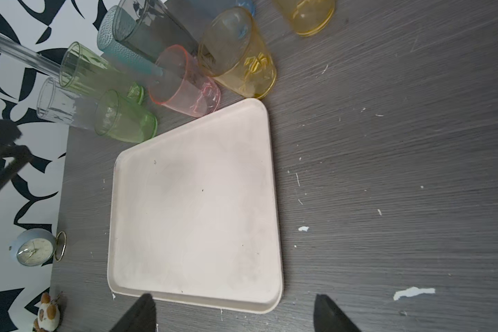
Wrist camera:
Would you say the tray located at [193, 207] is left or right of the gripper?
left
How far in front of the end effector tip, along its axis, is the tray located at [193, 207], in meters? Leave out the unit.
0.254
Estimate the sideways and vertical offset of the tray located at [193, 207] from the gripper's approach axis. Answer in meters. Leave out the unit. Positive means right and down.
-0.078, 0.130
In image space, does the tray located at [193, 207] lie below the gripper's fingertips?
no
